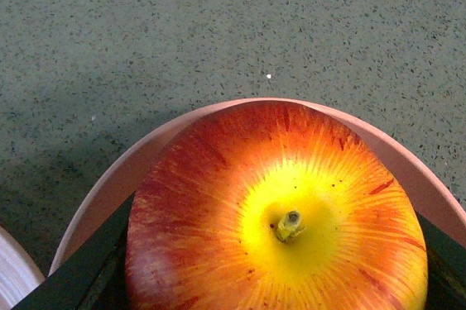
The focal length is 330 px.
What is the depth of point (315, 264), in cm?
6.5
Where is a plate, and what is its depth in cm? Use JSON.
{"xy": [431, 198], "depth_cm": 11.2}
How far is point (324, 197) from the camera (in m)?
0.071
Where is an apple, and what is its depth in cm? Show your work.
Pixel: (267, 212)
Endpoints: (132, 208), (412, 208)
Size in the image = 412 - 132 = 280 px
Physical size ≈ 6.1 cm
Depth = focal length · physical size / size in the image = 330 · 6.1 / 280 = 7.2 cm
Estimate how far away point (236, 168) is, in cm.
7.0
